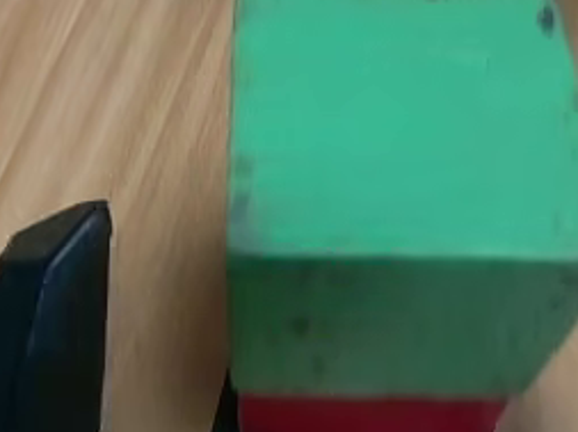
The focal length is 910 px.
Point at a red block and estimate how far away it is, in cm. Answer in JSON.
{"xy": [416, 430], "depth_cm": 14.4}
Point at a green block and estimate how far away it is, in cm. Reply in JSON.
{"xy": [423, 220], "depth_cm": 9.8}
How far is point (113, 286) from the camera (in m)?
0.17
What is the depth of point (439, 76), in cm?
11.0
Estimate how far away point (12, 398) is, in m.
0.08
